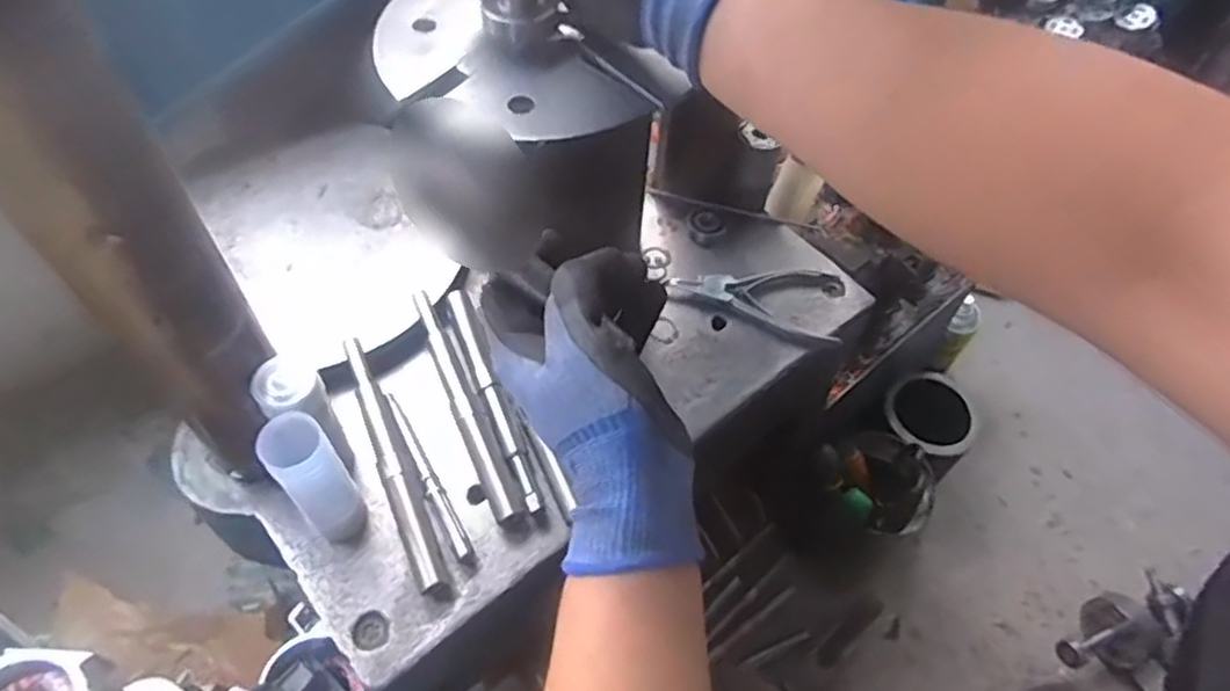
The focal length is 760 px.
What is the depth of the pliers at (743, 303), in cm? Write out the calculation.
Opposite edges: (663, 283), (842, 287)
Real size across the view ≈ 13.9 cm
Size in the image = sqrt((842 - 663)^2 + (287 - 283)^2) = 179 px
Depth = focal length * real size / size in the image = 760 * 13.9 / 179 = 59.0 cm
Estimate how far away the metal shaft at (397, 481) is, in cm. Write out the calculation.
Opposite edges: (351, 337), (438, 592)
Real size across the view ≈ 17.4 cm
Size in the image = sqrt((438 - 351)^2 + (592 - 337)^2) = 269 px
Depth = focal length * real size / size in the image = 760 * 17.4 / 269 = 49.2 cm
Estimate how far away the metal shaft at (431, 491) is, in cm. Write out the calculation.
Opposite edges: (388, 393), (471, 566)
Real size across the view ≈ 12.7 cm
Size in the image = sqrt((471 - 388)^2 + (566 - 393)^2) = 192 px
Depth = focal length * real size / size in the image = 760 * 12.7 / 192 = 50.3 cm
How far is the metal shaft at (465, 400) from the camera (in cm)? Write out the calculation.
Opposite edges: (414, 296), (516, 519)
Real size across the view ≈ 16.7 cm
Size in the image = sqrt((516 - 414)^2 + (519 - 296)^2) = 245 px
Depth = focal length * real size / size in the image = 760 * 16.7 / 245 = 51.8 cm
